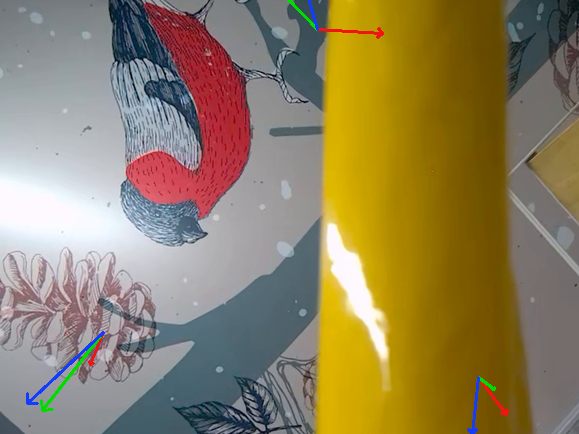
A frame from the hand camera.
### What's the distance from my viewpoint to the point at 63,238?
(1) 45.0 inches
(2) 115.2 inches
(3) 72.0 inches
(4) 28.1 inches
4

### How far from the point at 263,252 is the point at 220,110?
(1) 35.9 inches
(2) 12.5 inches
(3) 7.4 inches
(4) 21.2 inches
3

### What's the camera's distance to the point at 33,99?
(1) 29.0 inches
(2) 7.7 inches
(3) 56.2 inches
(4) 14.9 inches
1

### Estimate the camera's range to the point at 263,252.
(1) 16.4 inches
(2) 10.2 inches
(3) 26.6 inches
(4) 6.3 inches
3

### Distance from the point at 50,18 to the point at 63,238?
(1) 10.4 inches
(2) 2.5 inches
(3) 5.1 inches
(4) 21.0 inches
1

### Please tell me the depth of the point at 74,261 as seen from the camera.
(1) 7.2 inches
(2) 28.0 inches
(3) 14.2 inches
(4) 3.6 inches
2

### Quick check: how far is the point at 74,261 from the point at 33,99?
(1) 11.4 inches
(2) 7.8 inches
2

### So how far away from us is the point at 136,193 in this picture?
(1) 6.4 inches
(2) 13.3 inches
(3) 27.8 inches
3

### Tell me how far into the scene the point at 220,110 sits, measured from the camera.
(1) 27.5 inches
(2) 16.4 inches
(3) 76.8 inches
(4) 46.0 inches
1

